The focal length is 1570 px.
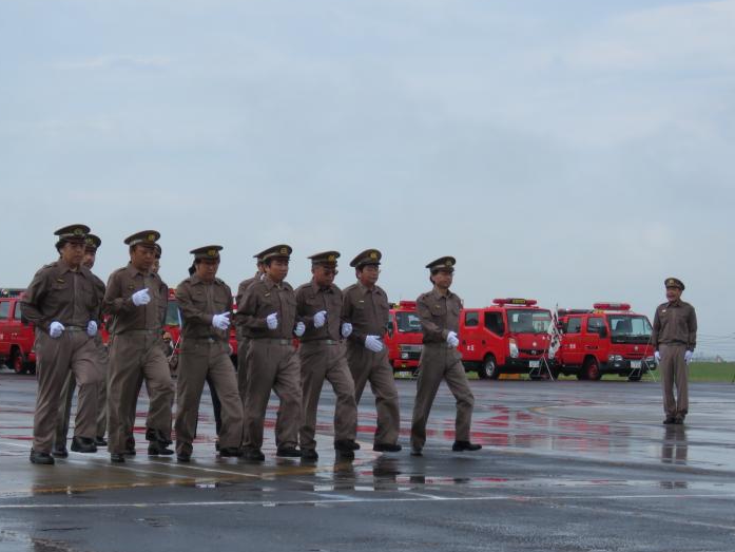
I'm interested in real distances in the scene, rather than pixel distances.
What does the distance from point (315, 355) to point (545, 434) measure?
4.41 m

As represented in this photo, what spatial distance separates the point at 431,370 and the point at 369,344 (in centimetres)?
83

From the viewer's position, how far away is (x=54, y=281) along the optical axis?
1373cm

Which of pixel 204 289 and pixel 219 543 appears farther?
pixel 204 289

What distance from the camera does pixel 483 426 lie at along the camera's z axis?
2007 centimetres

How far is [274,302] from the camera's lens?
1476 centimetres

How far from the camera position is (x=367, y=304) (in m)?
15.8

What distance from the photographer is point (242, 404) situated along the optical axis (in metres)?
14.7

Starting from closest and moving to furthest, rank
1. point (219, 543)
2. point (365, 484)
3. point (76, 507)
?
point (219, 543) < point (76, 507) < point (365, 484)

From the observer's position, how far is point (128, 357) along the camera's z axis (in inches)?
560

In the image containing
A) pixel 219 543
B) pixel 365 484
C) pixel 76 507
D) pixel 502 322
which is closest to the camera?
pixel 219 543

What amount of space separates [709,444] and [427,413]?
3.38 metres

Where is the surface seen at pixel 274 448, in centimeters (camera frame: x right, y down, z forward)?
(-95, 176, 1599)

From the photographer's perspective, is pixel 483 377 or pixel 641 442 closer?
pixel 641 442

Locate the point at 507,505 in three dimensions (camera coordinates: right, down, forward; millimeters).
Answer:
(953, 1555, 10636)

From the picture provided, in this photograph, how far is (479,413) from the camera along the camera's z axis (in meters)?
23.5

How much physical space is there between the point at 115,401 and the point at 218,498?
11.2ft

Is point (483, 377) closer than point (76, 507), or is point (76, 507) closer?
point (76, 507)

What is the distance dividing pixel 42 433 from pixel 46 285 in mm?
1329

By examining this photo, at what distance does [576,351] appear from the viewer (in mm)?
45077

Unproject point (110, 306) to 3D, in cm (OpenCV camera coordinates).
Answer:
(-232, 28, 1410)

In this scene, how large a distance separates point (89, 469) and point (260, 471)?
1430 mm

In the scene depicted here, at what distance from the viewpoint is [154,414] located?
14.4 meters
